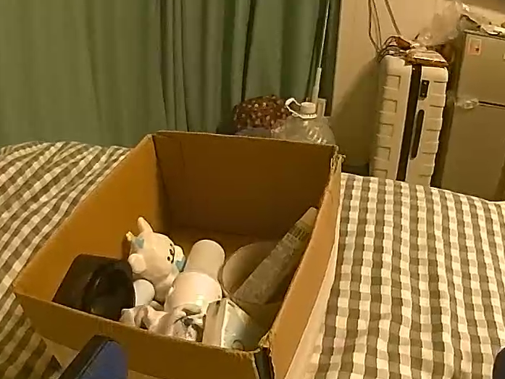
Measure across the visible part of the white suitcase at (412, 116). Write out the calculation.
Physical span ≈ 27.9 cm
Opposite edges: (377, 113), (442, 119)
Span in the image = √((442 - 377)² + (119 - 113)²) = 65 px
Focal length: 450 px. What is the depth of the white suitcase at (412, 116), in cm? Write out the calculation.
Depth = focal length · physical span / span in the image = 450 · 27.9 / 65 = 193.2 cm
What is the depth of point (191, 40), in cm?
218.2
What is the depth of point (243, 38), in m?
2.216
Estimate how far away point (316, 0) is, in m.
2.112
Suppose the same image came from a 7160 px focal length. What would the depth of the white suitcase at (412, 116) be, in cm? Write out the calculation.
Depth = focal length · physical span / span in the image = 7160 · 27.9 / 65 = 3073.3 cm
